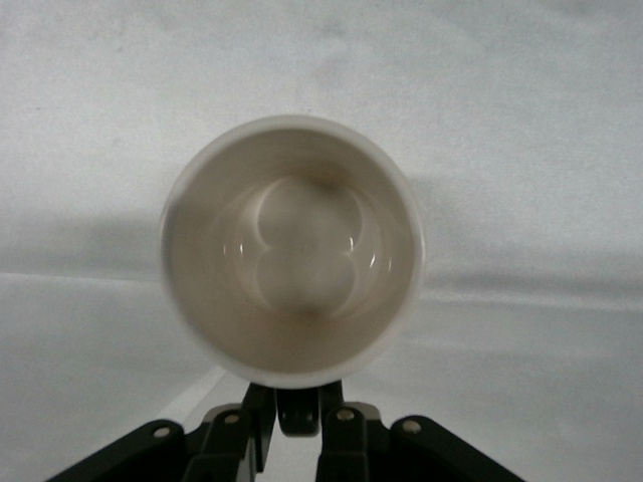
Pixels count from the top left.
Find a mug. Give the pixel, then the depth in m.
(x=291, y=251), 0.198 m
